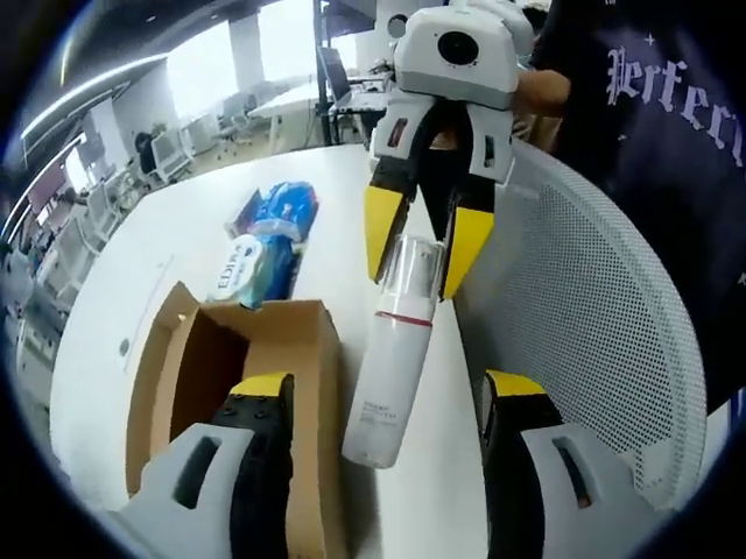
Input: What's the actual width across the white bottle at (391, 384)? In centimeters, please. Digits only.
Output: 2.7
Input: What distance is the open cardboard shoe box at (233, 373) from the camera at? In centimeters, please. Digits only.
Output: 24.6
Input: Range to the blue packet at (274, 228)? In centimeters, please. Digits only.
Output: 35.4
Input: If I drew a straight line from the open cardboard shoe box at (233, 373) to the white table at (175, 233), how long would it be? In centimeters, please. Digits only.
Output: 46.5
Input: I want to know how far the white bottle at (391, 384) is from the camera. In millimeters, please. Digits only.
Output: 98
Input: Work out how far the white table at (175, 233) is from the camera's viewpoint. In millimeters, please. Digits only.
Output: 459
